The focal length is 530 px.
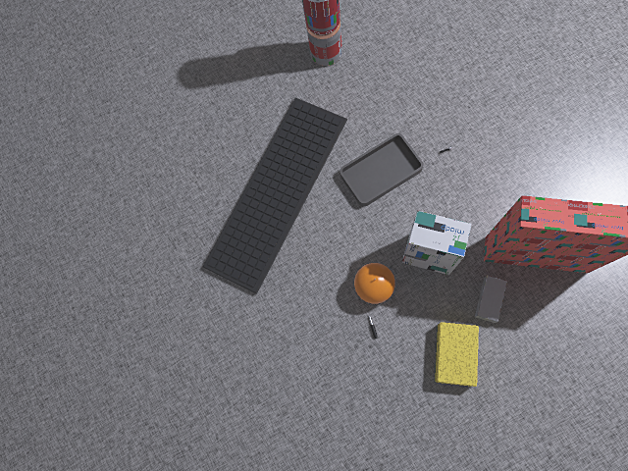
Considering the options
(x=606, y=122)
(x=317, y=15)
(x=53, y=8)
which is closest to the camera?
(x=317, y=15)

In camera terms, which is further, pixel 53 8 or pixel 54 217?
pixel 53 8

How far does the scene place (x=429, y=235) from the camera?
934 millimetres

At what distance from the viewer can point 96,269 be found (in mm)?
1152

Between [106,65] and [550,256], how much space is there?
1.086 meters

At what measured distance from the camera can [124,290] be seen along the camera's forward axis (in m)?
1.134

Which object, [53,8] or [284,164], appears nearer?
[284,164]

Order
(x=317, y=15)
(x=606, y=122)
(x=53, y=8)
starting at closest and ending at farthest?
(x=317, y=15) → (x=606, y=122) → (x=53, y=8)

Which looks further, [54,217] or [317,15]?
[54,217]

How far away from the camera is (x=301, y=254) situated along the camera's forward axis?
3.671 feet

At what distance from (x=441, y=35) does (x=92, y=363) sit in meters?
1.053

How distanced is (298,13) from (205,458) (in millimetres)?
1013

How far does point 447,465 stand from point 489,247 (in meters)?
0.420

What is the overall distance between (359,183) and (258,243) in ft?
0.828

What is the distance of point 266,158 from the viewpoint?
116.7 centimetres

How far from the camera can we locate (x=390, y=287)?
1.023m

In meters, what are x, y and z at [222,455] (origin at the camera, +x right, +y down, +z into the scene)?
(-0.178, 0.428, 1.030)

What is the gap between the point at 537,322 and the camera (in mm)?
1041

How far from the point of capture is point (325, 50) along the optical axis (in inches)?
45.92

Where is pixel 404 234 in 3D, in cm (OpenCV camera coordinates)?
(19.0, -0.3, 111.0)

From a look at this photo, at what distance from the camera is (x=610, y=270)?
105.4cm

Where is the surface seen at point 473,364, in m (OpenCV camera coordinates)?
(0.299, 0.242, 0.995)

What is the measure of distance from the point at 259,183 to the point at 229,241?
0.466 ft
